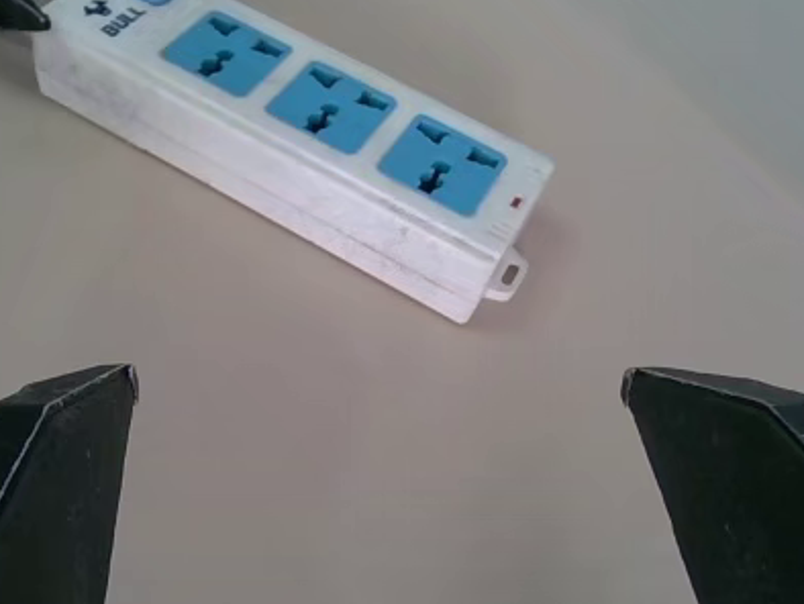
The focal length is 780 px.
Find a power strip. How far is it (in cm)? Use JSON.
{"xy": [309, 135], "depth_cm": 24.3}
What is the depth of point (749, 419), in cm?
7.6
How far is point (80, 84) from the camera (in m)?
0.263
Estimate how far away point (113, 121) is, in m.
0.267
